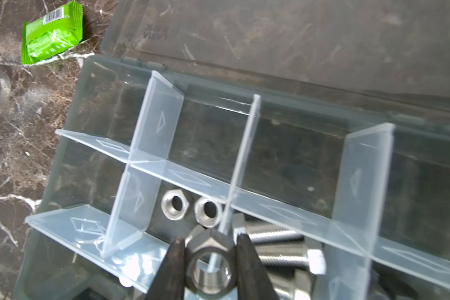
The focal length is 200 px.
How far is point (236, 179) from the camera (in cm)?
11.8
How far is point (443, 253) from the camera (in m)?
0.133
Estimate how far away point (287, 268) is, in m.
0.146
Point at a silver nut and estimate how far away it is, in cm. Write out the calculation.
Position in the image: (175, 204)
Edge pixels: (166, 192), (183, 217)
Size in pixels = √((183 - 166)² + (217 - 192)²) = 30 px
Real size ≈ 2.5 cm
Depth = focal length · real size / size in pixels = 200 · 2.5 / 30 = 16.7 cm
